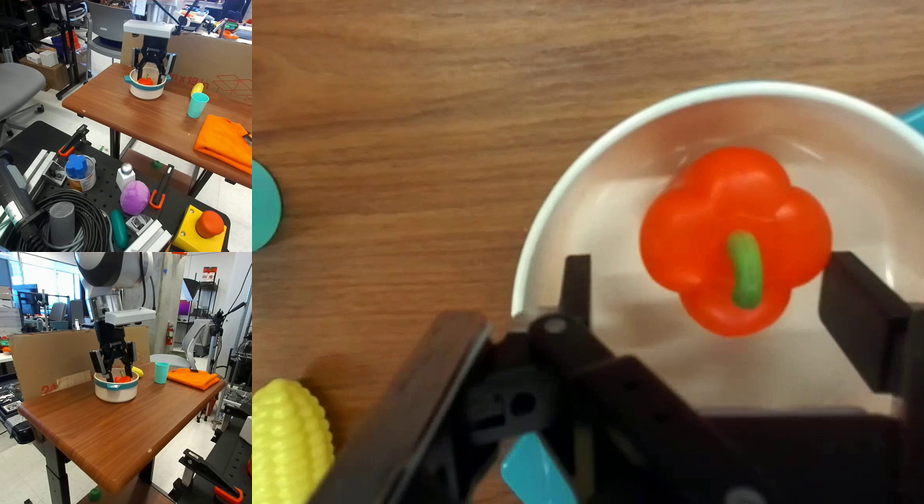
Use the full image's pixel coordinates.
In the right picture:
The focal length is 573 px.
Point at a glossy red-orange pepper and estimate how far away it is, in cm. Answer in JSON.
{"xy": [697, 233], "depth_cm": 16.4}
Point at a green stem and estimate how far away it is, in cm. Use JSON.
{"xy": [746, 270], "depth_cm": 15.3}
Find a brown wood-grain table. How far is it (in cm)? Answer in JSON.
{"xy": [384, 44], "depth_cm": 21.8}
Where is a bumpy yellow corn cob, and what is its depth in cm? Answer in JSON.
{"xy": [282, 442], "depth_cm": 20.8}
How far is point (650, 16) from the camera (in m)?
0.21
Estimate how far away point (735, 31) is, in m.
0.21
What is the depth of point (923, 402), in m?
0.09
